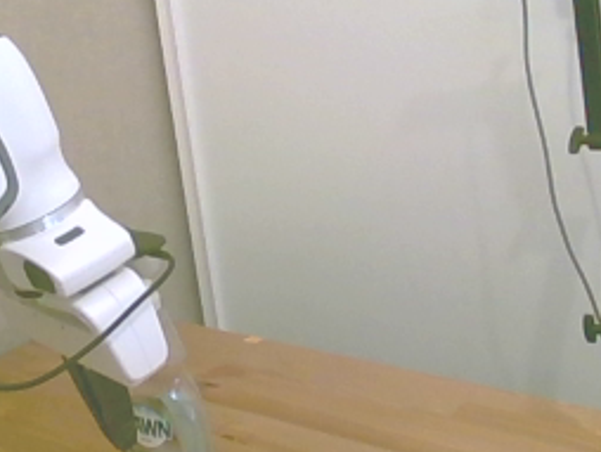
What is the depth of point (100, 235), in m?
0.644
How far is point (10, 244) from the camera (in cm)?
64.6
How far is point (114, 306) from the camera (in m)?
0.630
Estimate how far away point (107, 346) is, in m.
0.630
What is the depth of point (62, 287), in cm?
61.5
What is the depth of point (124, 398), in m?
0.735
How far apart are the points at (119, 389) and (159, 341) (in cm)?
10.1
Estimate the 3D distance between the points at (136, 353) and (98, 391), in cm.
10.4
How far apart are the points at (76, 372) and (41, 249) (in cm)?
14.6
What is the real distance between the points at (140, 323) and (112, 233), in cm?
6.5
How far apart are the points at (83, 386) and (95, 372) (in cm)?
4.5
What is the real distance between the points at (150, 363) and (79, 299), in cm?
6.7
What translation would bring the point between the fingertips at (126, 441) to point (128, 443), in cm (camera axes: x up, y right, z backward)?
0.1, 0.3, 1.2
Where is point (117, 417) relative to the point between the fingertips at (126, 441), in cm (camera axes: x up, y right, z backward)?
2.6, -0.4, 2.9
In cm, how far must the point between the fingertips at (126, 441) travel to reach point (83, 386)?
6.0
